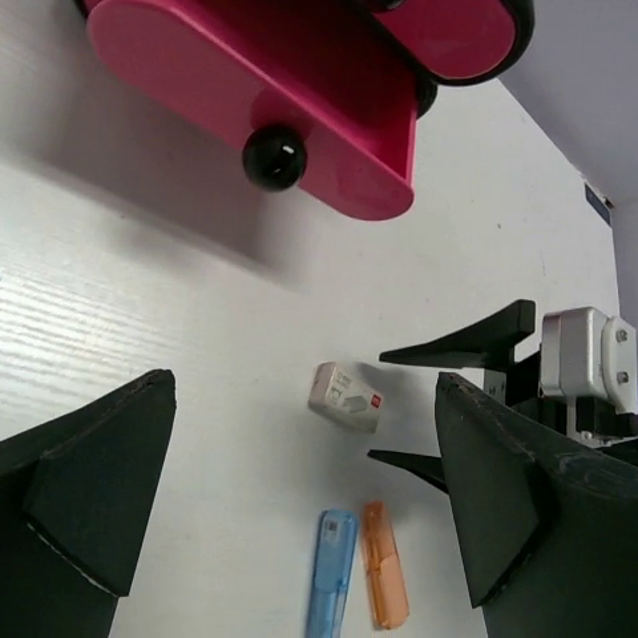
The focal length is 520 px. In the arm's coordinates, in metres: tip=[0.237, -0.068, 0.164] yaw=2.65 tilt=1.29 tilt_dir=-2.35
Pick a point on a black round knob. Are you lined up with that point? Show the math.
Black round knob: at (273, 153)
Where the gripper would land, going straight down: (90, 420)
Gap right in the picture ~ 0.028 m
Gap up in the picture ~ 0.114 m
Picture right, in the arm's axes = (cos(yaw), sin(yaw)) = (cos(2.65), sin(2.65)) = (-0.882, 0.472)
Picture up, in the arm's axes = (-sin(yaw), cos(yaw)) = (-0.472, -0.882)
Move = gap right * picture right + gap up * picture up = 0.028 * (-0.882, 0.472) + 0.114 * (-0.472, -0.882) = (-0.079, -0.087) m
New position = tip + move = (0.237, -0.068) + (-0.079, -0.087) = (0.158, -0.155) m
Distance to move = sqrt((-0.079)**2 + (-0.087)**2) = 0.118 m
Lined up (within 0.02 m)? 0.118 >= 0.02, so no
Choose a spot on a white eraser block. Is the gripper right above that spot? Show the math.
White eraser block: at (340, 398)
Where the gripper would land, going straight down: (90, 420)
Gap right in the picture ~ 0.158 m
Gap up in the picture ~ 0.025 m
Picture right, in the arm's axes = (cos(yaw), sin(yaw)) = (cos(2.65), sin(2.65)) = (-0.882, 0.472)
Picture up, in the arm's axes = (-sin(yaw), cos(yaw)) = (-0.472, -0.882)
Move = gap right * picture right + gap up * picture up = 0.158 * (-0.882, 0.472) + 0.025 * (-0.472, -0.882) = (-0.151, 0.053) m
New position = tip + move = (0.237, -0.068) + (-0.151, 0.053) = (0.086, -0.015) m
Distance to move = sqrt((-0.151)**2 + 0.053**2) = 0.160 m
Lined up (within 0.02 m)? 0.160 >= 0.02, so no
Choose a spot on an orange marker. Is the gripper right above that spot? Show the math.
Orange marker: at (388, 594)
Where the gripper would land, going straight down: (90, 420)
Gap right in the picture ~ 0.213 m
Gap up in the picture ~ -0.105 m
Picture right, in the arm's axes = (cos(yaw), sin(yaw)) = (cos(2.65), sin(2.65)) = (-0.882, 0.472)
Picture up, in the arm's axes = (-sin(yaw), cos(yaw)) = (-0.472, -0.882)
Move = gap right * picture right + gap up * picture up = 0.213 * (-0.882, 0.472) + (-0.105) * (-0.472, -0.882) = (-0.138, 0.193) m
New position = tip + move = (0.237, -0.068) + (-0.138, 0.193) = (0.099, 0.125) m
Distance to move = sqrt((-0.138)**2 + 0.193**2) = 0.237 m
Lined up (within 0.02 m)? 0.237 >= 0.02, so no
